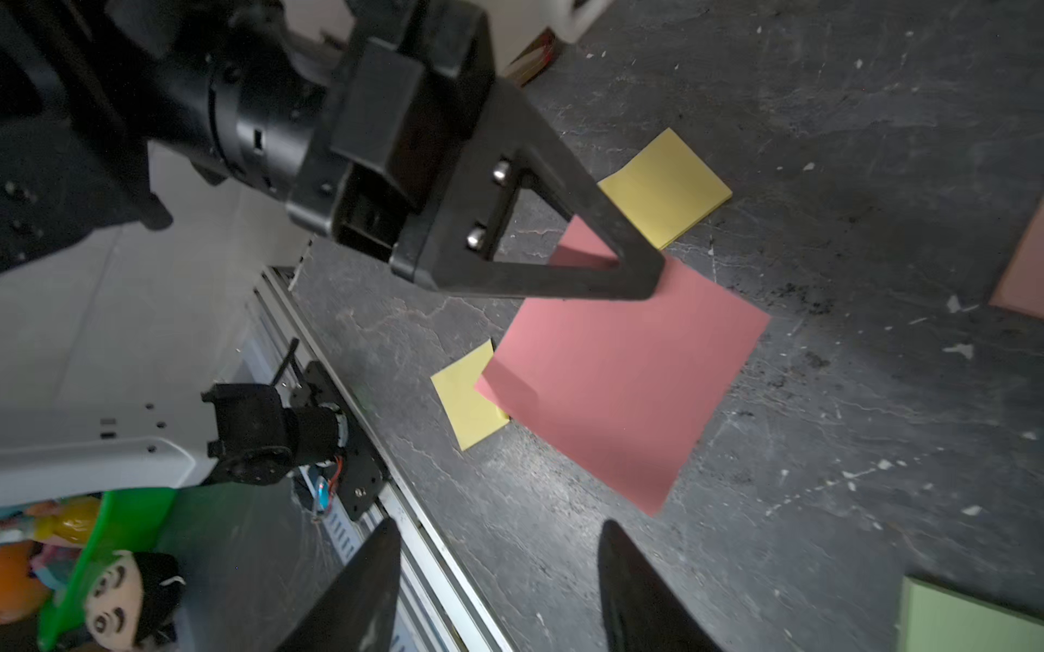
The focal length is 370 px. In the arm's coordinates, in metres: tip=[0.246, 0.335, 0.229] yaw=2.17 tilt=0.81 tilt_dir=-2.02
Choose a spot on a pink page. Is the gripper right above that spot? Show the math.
Pink page: at (614, 376)
Spot straight below the gripper: (634, 455)
Gap right in the image ≈ 0.022 m (as if seen from straight overhead; perspective puts the point's pixel left of the landing spot)
Gap up in the image ≈ 0.042 m
Image right, in the arm's axes = (cos(yaw), sin(yaw)) = (cos(2.17), sin(2.17)) = (-0.564, 0.826)
Image up, in the arm's axes = (-sin(yaw), cos(yaw)) = (-0.826, -0.564)
Move = gap right * image right + gap up * image up = 0.022 * (-0.564, 0.826) + 0.042 * (-0.826, -0.564) = (-0.047, -0.006) m
Target = tip + move = (0.246, 0.335) + (-0.047, -0.006) = (0.199, 0.329) m
Distance to move = sqrt((-0.047)^2 + (-0.006)^2) = 0.047 m
Lined up (within 0.02 m)? 0.047 >= 0.02, so no
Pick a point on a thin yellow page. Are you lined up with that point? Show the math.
Thin yellow page: at (665, 188)
Spot straight below the gripper: (634, 455)
Gap right in the image ≈ 0.039 m
Gap up in the image ≈ 0.199 m
Image right, in the arm's axes = (cos(yaw), sin(yaw)) = (cos(2.17), sin(2.17)) = (-0.564, 0.826)
Image up, in the arm's axes = (-sin(yaw), cos(yaw)) = (-0.826, -0.564)
Move = gap right * image right + gap up * image up = 0.039 * (-0.564, 0.826) + 0.199 * (-0.826, -0.564) = (-0.186, -0.080) m
Target = tip + move = (0.246, 0.335) + (-0.186, -0.080) = (0.060, 0.255) m
Distance to move = sqrt((-0.186)^2 + (-0.080)^2) = 0.202 m
Lined up (within 0.02 m)? 0.202 >= 0.02, so no
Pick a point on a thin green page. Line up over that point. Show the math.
Thin green page: at (933, 632)
Spot straight below the gripper: (634, 455)
Gap right in the image ≈ 0.148 m
Gap up in the image ≈ -0.073 m
Image right, in the arm's axes = (cos(yaw), sin(yaw)) = (cos(2.17), sin(2.17)) = (-0.564, 0.826)
Image up, in the arm's axes = (-sin(yaw), cos(yaw)) = (-0.826, -0.564)
Move = gap right * image right + gap up * image up = 0.148 * (-0.564, 0.826) + (-0.073) * (-0.826, -0.564) = (-0.023, 0.163) m
Target = tip + move = (0.246, 0.335) + (-0.023, 0.163) = (0.223, 0.498) m
Distance to move = sqrt((-0.023)^2 + 0.163^2) = 0.165 m
Already lined up (within 0.02 m)? 0.165 >= 0.02, so no
